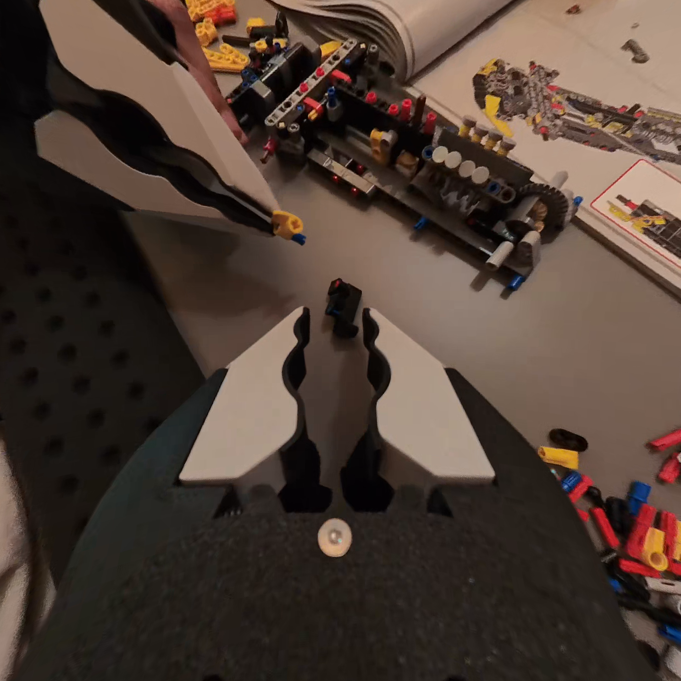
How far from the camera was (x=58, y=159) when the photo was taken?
4.84 inches

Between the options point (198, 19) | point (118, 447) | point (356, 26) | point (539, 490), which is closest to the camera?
point (539, 490)

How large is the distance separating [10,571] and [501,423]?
0.252 meters

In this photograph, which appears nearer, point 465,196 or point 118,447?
point 118,447

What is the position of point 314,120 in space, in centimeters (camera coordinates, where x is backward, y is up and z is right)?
(-18.2, 14.0, -1.7)

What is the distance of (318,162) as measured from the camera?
18.8cm

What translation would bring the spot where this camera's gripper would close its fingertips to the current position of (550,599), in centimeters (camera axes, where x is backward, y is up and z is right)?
(11.0, -5.4, 3.2)

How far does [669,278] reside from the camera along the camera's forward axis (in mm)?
156

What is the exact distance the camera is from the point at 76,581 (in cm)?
4.8

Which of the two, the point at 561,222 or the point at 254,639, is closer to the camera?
the point at 254,639

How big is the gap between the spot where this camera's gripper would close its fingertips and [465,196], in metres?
0.117

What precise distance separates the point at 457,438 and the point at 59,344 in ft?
0.678

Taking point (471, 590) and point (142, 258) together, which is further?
point (142, 258)

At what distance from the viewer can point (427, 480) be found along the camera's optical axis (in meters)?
0.063

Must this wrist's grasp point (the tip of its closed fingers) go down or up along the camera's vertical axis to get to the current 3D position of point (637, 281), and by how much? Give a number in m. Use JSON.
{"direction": "up", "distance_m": 0.018}

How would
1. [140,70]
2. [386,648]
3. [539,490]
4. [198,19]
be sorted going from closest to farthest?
1. [386,648]
2. [539,490]
3. [140,70]
4. [198,19]

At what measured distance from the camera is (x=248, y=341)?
172 millimetres

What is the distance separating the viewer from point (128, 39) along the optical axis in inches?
4.00

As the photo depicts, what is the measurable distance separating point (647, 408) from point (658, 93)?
0.681 ft

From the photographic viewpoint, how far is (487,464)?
0.215 ft

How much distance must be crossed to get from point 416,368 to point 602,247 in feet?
0.530

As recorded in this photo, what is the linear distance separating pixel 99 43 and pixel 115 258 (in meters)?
0.106

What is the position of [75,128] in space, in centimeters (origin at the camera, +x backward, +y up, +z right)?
(-11.6, 8.6, -10.7)

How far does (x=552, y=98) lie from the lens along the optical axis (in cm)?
19.2

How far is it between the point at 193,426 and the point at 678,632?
20.9cm

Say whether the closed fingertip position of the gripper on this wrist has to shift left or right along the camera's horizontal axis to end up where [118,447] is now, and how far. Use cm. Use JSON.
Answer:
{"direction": "left", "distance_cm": 10.9}

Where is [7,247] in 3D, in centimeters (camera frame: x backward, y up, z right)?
(-17.9, 5.8, -20.8)
